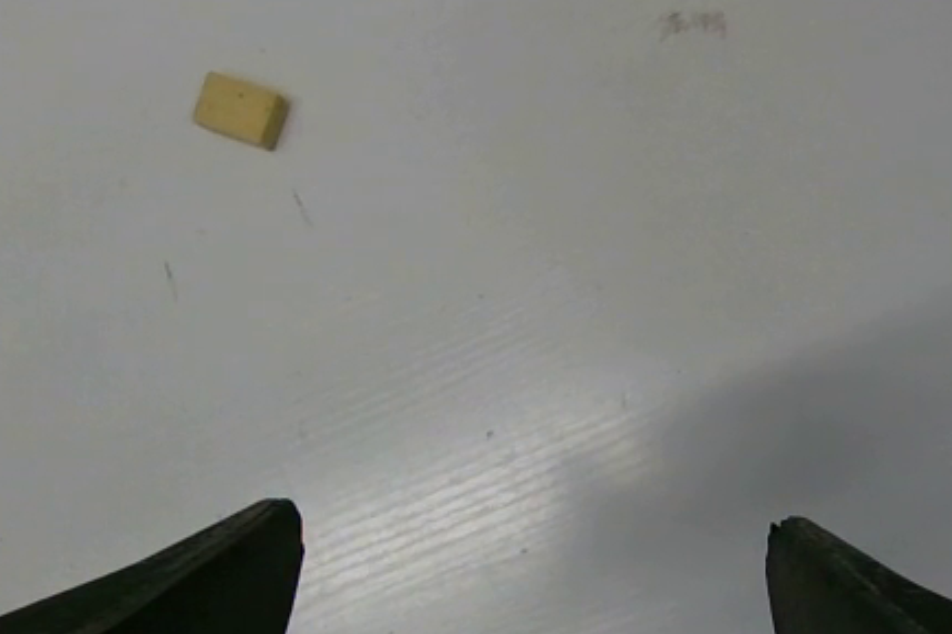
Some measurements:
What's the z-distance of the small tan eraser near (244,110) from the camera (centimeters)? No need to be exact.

About 35cm from the camera.

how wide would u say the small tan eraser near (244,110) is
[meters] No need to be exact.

Around 0.02m, I'd say.

